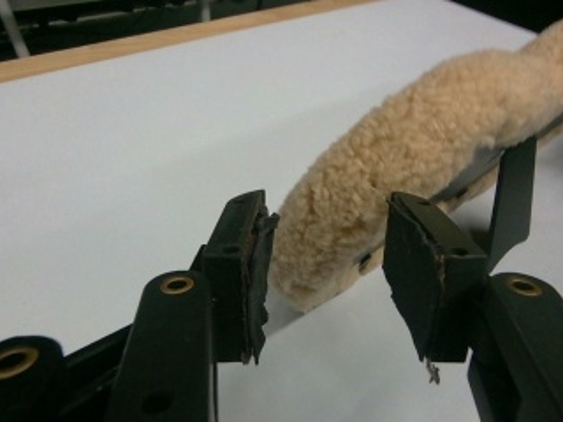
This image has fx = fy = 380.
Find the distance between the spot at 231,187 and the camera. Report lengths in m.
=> 0.254 metres
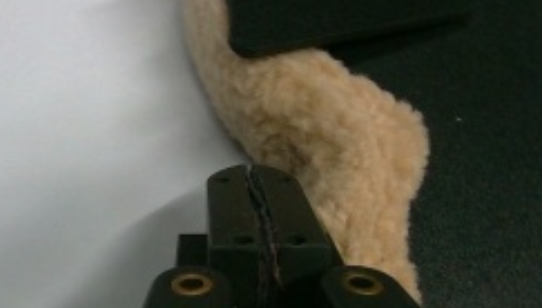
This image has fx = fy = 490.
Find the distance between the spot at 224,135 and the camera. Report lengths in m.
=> 0.123 metres
